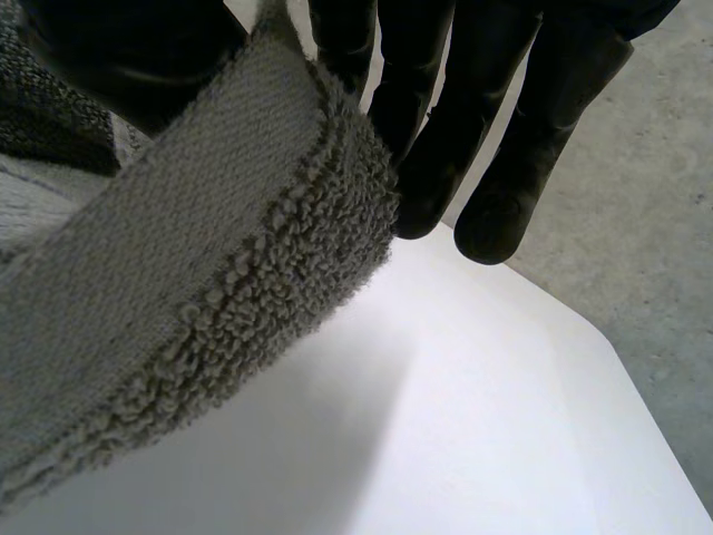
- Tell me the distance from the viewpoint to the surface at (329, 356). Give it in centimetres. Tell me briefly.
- 21.0cm.
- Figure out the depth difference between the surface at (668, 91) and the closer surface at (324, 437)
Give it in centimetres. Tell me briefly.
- Looks like 35.4cm.
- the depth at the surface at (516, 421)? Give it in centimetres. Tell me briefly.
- The surface at (516, 421) sits about 26.3cm away.
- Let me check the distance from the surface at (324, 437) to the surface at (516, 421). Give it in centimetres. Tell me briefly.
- Somewhere around 14.6cm.
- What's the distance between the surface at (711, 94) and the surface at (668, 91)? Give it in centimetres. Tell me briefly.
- It's about 4.4cm.
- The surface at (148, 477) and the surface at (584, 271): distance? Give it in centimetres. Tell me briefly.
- It's about 62.1cm.
